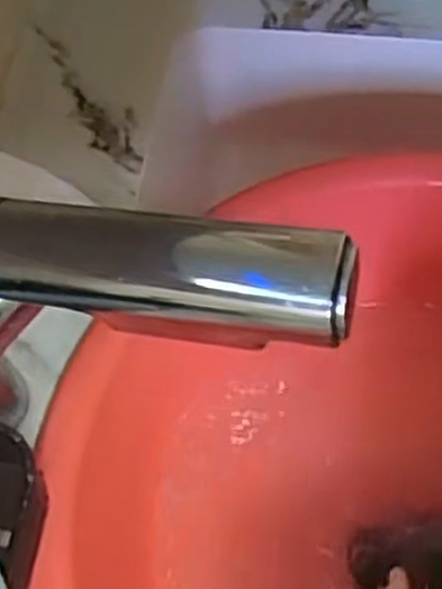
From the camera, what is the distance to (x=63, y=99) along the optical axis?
1.741 feet

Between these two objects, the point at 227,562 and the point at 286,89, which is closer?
the point at 227,562

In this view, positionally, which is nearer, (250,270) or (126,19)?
(250,270)

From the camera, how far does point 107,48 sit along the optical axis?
56.3 centimetres

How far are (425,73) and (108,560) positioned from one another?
13.39 inches

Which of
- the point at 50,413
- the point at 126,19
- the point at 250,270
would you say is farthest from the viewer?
the point at 126,19

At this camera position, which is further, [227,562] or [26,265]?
[227,562]

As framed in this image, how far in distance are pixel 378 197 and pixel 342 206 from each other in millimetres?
21

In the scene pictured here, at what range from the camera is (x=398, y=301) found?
1.739ft

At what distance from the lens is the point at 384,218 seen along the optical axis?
1.627 ft

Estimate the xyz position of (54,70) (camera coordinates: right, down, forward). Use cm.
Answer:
(-10.3, -13.9, 54.1)

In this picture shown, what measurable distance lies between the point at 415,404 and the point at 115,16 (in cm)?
31.1

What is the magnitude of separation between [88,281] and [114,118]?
0.289 metres

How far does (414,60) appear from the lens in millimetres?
542

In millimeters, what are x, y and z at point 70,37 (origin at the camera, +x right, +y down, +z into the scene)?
(-97, -165, 561)

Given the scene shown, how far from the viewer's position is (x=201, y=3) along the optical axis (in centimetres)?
55.9

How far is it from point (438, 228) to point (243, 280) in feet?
0.902

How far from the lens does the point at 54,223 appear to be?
0.259 m

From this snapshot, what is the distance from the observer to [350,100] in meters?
0.574

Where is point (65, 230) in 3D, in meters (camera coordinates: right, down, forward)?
(-0.044, -0.019, 0.256)

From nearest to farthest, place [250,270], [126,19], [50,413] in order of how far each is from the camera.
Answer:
[250,270]
[50,413]
[126,19]

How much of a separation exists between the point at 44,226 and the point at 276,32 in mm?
332

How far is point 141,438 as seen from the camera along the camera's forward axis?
1.620 ft
